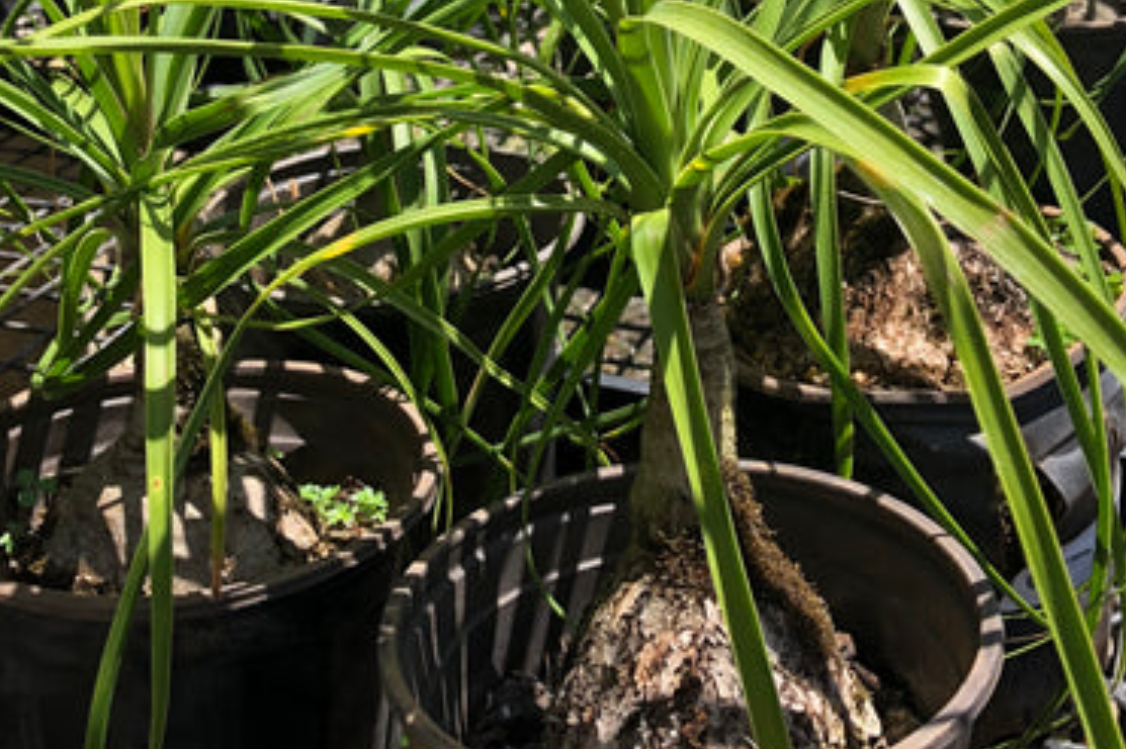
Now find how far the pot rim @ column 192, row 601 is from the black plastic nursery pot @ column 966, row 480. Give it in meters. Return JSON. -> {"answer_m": 0.40}
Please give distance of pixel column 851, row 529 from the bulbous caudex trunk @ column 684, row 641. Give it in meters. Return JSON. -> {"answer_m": 0.12}
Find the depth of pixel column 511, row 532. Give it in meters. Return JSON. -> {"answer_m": 1.28}
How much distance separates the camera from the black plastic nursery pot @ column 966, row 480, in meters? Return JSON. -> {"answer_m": 1.43}
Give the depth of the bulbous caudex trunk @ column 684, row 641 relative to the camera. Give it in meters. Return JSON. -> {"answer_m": 1.21}
